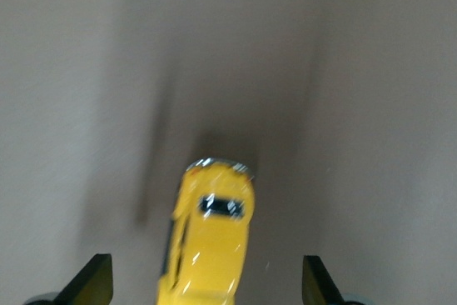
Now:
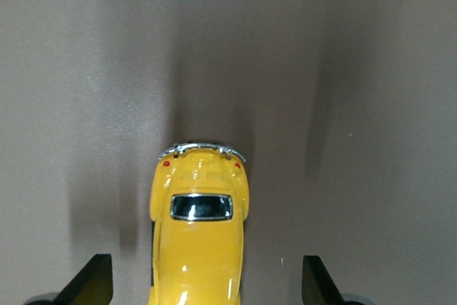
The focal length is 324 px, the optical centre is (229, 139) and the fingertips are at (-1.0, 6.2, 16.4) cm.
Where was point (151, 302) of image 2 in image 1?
[162, 288]
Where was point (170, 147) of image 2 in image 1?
[195, 161]
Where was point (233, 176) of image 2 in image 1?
[244, 187]
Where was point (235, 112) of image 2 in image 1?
[247, 140]
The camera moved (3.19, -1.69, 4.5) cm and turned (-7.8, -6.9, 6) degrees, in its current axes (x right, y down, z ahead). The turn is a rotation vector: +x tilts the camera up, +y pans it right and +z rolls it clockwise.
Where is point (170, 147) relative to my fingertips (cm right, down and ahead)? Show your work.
In image 1: (195, 161)
Lens distortion: small
Corrected for the turn = (195, 161) rotated by (7.8, 6.9, -6) degrees = (234, 118)
Disparity in x = 234 - 170 = 64 px
Pixels from centre = 234 - 229 = 5 px
Depth = (focal length * move right - pixels from centre * move ahead) / disparity = (324 * 3.19 - 5 * 4.5) / 64 = (1033.56 - 22.5) / 64 = 1011.06 / 64 = 15.8 cm
Right of the camera = (x - centre x) * depth / focal length = (170 - 229) * 15.8 / 324 = -2.9 cm
Down from the camera = (y - centre y) * depth / focal length = (147 - 139) * 15.8 / 324 = 0.4 cm
From the fingertips = (right, down, depth) - fingertips = (-2.9, 0.4, 15.8) - (-1.0, 6.2, 16.4) = (-1.9, -5.8, -0.6) cm
Between the fingers? no
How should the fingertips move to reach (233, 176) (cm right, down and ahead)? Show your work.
In image 1: (244, 187)
Lens distortion: small
Corrected for the turn = (244, 187) rotated by (7.8, 6.9, -6) degrees = (286, 139)
Disparity in x = 286 - 233 = 53 px
Pixels from centre = 286 - 229 = 57 px
Depth = (focal length * move right - pixels from centre * move ahead) / disparity = (324 * 3.19 - 57 * 4.5) / 53 = (1033.56 - 256.5) / 53 = 777.06 / 53 = 14.7 cm
Right of the camera = (x - centre x) * depth / focal length = (233 - 229) * 14.7 / 324 = 0.2 cm
Down from the camera = (y - centre y) * depth / focal length = (176 - 139) * 14.7 / 324 = 1.7 cm
From the fingertips = (right, down, depth) - fingertips = (0.2, 1.7, 14.7) - (-1.0, 6.2, 16.4) = (1.2, -4.5, -1.7) cm
Between the fingers? no
